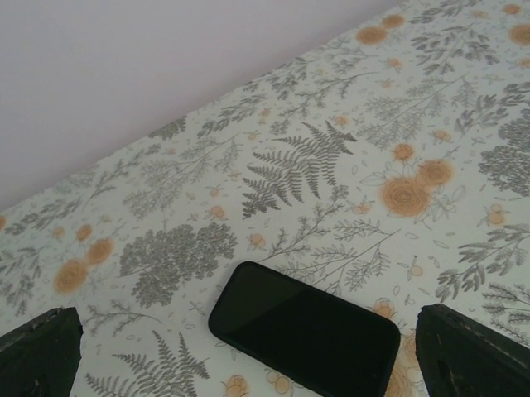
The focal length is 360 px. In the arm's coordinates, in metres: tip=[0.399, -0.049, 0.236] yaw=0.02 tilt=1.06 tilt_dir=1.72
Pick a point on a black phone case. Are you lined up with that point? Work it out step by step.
Black phone case: at (371, 318)
Where the gripper would land if lowered straight down: below the image
Error right in the image ≈ 0.054 m
Error up in the image ≈ 0.060 m
Image right, in the arm's axes = (cos(yaw), sin(yaw)) = (cos(0.02), sin(0.02)) = (1.000, 0.020)
Image up, in the arm's axes = (-sin(yaw), cos(yaw)) = (-0.020, 1.000)
Move = error right * image right + error up * image up = 0.054 * (1.000, 0.020) + 0.060 * (-0.020, 1.000) = (0.053, 0.061) m
Target = tip + move = (0.399, -0.049) + (0.053, 0.061) = (0.452, 0.012) m
Length of the move = sqrt(0.053^2 + 0.061^2) = 0.081 m
Lined up (within 0.02 m)? 0.081 >= 0.02, so no
